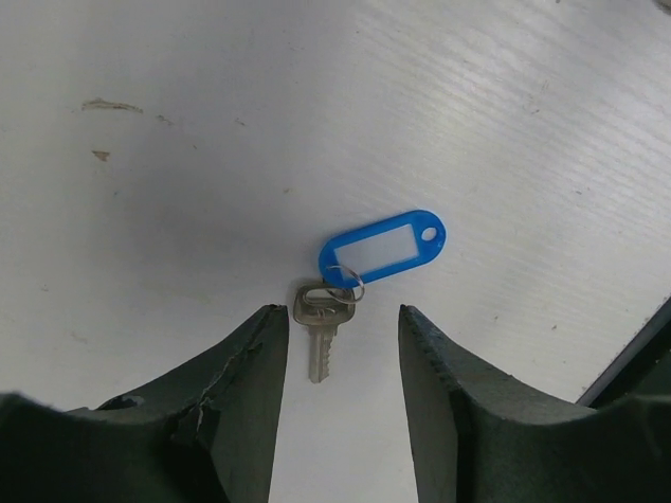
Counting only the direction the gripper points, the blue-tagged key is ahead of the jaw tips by 33 millimetres.
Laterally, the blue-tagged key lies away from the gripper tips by 18 millimetres right.
